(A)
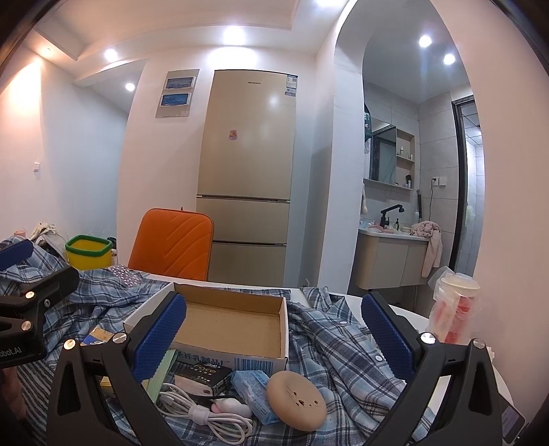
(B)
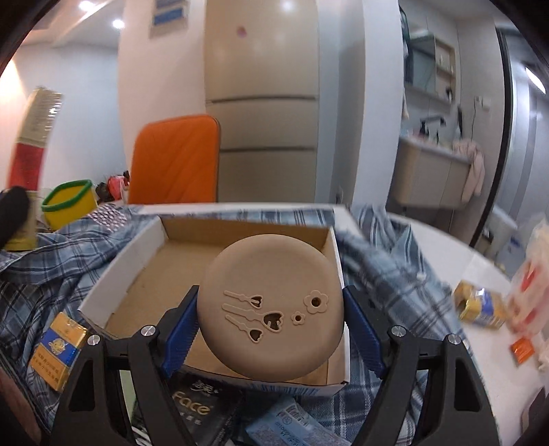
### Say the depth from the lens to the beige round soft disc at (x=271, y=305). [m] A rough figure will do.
0.1 m

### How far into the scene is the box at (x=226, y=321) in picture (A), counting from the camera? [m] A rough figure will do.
0.4 m

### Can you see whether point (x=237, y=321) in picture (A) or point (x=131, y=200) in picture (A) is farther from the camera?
Point (x=131, y=200) in picture (A)

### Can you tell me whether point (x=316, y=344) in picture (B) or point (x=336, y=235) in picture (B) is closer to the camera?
Point (x=316, y=344) in picture (B)

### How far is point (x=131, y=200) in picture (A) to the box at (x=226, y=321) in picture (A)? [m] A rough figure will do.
1.7 m

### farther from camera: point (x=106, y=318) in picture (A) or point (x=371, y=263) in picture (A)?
Point (x=371, y=263) in picture (A)

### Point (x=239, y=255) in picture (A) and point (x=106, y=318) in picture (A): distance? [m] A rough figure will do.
0.9 m

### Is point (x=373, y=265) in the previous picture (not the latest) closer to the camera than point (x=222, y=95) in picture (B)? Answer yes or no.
No

